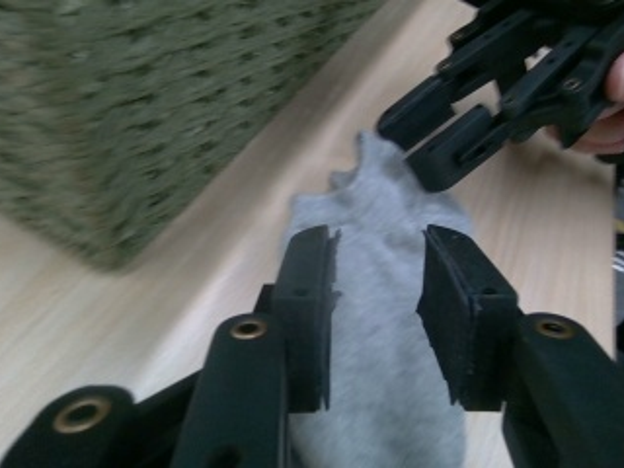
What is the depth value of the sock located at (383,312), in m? 0.14
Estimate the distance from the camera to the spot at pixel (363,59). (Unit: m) 0.28
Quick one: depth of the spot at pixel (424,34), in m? 0.32
